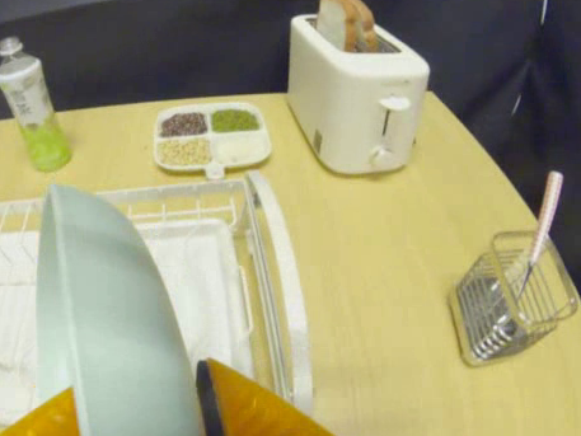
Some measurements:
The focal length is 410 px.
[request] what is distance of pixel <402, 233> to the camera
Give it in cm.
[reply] 48.3
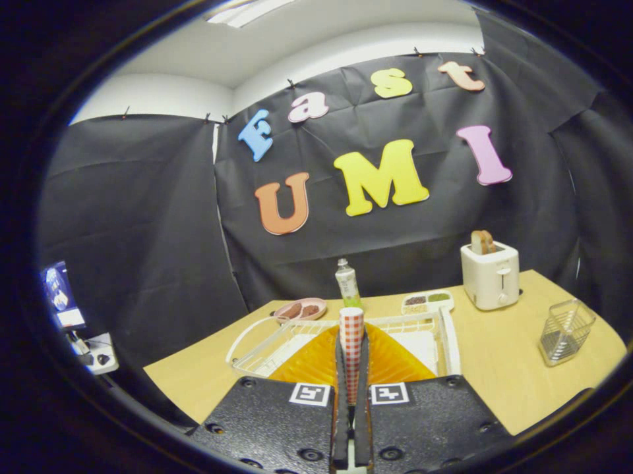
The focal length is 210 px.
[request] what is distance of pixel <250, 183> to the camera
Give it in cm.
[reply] 113.8
